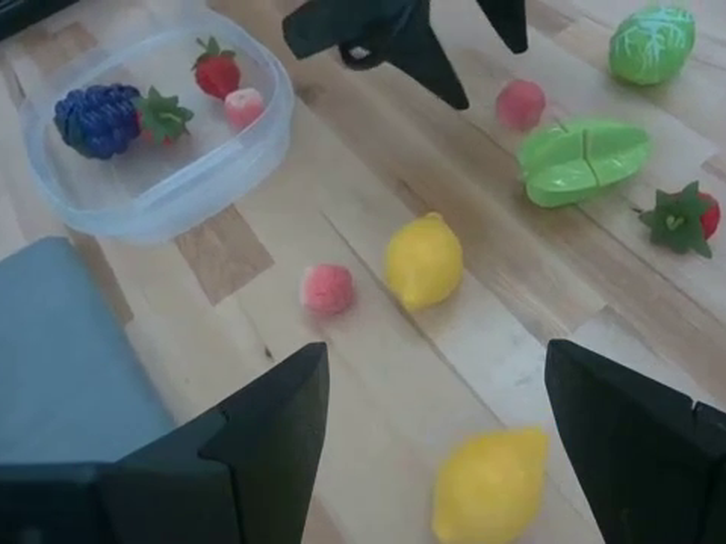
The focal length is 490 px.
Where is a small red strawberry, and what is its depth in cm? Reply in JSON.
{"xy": [164, 115], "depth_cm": 33.8}
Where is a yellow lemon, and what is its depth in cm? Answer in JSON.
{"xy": [489, 485], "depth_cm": 20.1}
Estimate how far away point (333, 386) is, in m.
0.266
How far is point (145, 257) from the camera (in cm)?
32.4
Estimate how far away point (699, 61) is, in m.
0.340
